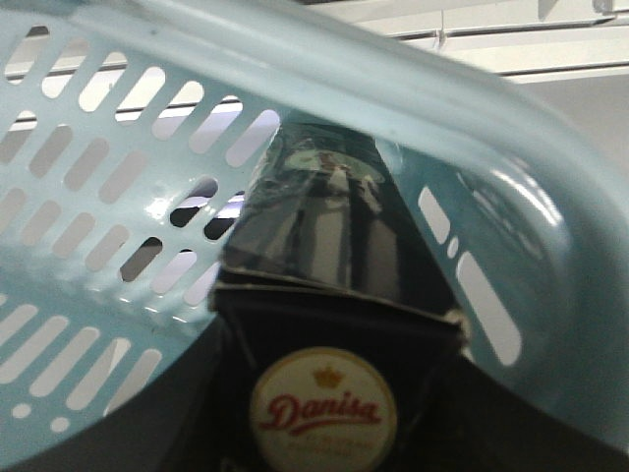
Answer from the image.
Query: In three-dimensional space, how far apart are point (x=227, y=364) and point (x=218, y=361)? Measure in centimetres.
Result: Straight line: 0.2 centimetres.
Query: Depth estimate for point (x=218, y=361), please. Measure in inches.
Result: I'd say 3.1 inches.
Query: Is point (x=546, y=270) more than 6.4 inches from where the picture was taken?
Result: no
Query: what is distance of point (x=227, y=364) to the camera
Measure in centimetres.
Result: Estimated at 7.8 centimetres.
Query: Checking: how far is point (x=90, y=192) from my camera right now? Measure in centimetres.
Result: Somewhere near 24.5 centimetres.
